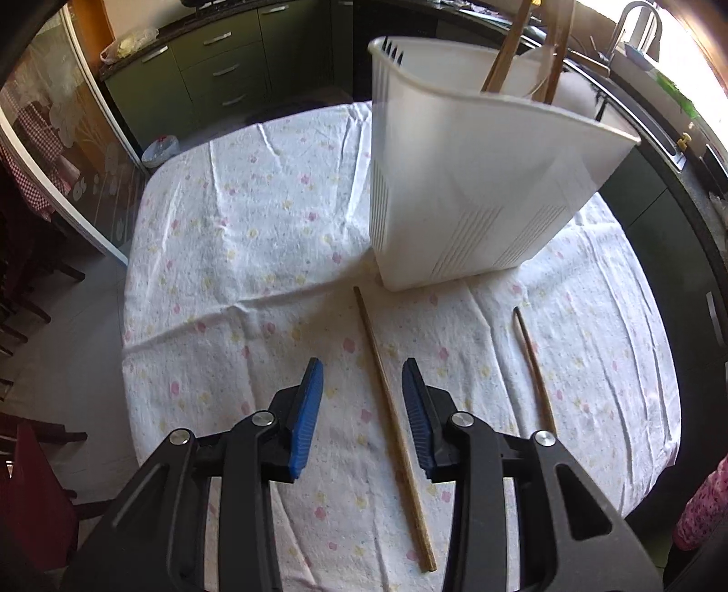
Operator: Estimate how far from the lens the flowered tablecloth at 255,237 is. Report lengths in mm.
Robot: Depth: 228 mm.
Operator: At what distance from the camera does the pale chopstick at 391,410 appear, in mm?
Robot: About 174 mm.
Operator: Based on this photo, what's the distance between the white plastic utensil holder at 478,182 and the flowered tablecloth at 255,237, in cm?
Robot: Estimated: 18.9 cm.
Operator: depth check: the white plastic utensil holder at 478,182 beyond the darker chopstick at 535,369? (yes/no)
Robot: No
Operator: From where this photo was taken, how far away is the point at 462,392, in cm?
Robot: 18.2 cm, roughly.
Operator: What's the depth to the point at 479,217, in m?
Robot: I'd estimate 0.128 m.
